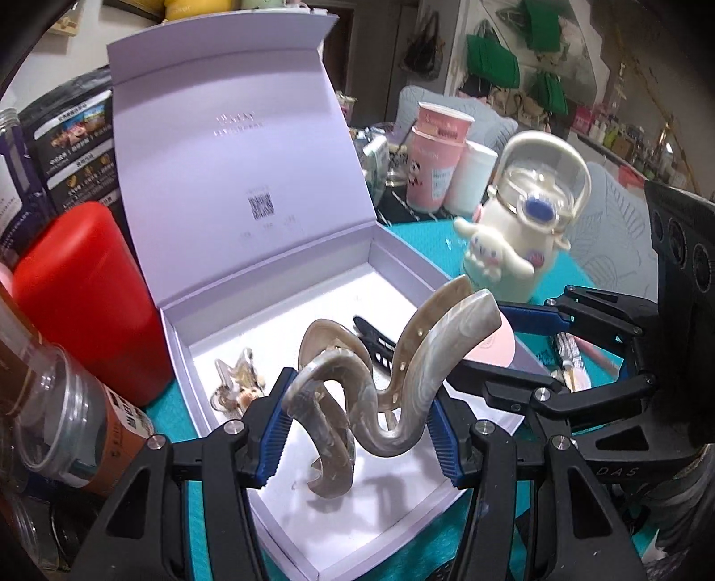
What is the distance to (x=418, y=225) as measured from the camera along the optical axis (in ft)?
1.215

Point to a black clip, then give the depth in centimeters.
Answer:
(376,342), 21.8 centimeters

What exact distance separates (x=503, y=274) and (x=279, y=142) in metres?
0.235

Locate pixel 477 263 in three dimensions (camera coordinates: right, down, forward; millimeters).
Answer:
(115, -37, 242)

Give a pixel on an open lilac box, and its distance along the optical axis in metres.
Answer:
(178, 330), 0.194 metres

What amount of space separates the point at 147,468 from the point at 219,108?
25.4 cm

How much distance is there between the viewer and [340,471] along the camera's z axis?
4.03 inches

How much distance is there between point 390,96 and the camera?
2314mm

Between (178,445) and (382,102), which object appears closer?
(178,445)

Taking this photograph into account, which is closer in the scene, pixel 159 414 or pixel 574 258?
pixel 159 414

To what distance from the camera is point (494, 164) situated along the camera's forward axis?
0.366 metres

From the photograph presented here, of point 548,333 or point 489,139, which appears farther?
point 489,139

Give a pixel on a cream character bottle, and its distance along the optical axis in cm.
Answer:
(514, 237), 21.2 cm

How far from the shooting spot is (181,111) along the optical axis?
0.154m

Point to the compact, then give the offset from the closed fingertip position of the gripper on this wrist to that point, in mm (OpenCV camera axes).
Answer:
(490,350), offset (68, -11, -6)

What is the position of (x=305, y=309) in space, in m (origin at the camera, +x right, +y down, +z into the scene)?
(-0.048, 0.007, 0.257)

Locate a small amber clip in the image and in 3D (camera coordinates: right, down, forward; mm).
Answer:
(233, 381), at (-85, 55, 172)

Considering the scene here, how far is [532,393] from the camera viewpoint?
0.086 meters

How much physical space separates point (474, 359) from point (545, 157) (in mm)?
207

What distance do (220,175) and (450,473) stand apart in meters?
0.237

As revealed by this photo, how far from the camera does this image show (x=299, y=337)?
23.6 centimetres

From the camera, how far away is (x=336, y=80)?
2.749 metres

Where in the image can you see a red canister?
[85, 299]
